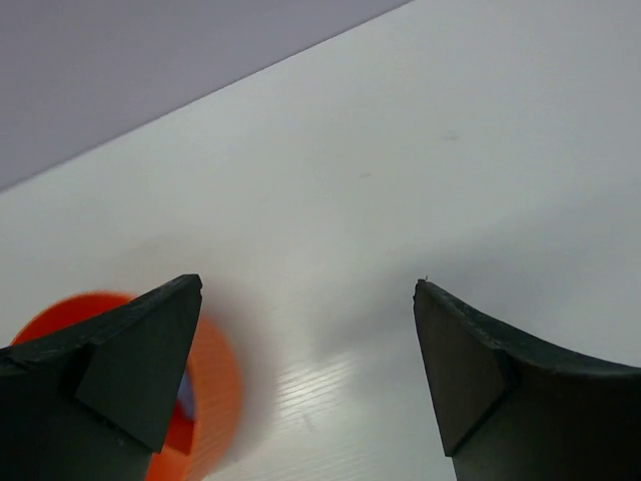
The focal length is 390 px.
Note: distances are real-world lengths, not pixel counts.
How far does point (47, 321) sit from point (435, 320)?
0.258m

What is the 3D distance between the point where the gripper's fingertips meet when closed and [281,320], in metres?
0.180

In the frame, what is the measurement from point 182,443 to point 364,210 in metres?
0.231

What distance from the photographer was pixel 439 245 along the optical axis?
1.033 ft

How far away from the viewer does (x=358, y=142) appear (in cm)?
34.6

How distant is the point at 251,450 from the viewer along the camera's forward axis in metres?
0.302

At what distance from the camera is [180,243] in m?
0.352

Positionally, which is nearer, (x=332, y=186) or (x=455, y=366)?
(x=455, y=366)

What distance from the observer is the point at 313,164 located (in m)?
0.348

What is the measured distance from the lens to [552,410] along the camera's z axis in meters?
0.061

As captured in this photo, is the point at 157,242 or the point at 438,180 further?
the point at 157,242

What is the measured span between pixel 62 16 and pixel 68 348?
293 mm

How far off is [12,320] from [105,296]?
190 mm

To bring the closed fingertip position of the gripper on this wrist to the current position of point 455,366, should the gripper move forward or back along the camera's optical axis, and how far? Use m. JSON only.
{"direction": "back", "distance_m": 0.046}

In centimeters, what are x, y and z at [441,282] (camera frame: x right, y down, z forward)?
(9.5, 3.0, 30.8)

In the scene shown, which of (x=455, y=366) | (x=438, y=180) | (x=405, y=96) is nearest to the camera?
(x=455, y=366)

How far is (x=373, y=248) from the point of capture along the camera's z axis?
323 millimetres

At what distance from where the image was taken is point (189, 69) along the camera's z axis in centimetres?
35.2

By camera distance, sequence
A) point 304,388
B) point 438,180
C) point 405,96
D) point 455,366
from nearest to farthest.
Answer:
point 455,366
point 304,388
point 438,180
point 405,96

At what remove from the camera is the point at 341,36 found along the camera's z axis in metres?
0.375

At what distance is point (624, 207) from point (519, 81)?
13.3 centimetres

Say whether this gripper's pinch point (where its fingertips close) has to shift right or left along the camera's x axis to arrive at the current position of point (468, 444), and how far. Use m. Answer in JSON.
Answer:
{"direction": "right", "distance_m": 0.042}

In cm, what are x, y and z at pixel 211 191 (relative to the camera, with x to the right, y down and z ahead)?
(-9.9, -4.8, 35.9)

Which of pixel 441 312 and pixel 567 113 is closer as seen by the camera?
pixel 441 312

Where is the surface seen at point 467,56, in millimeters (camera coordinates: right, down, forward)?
(131, -168, 349)

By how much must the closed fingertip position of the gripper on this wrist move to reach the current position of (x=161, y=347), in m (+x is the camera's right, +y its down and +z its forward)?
(-0.041, 0.014, -0.034)

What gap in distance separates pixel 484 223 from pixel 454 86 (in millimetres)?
127
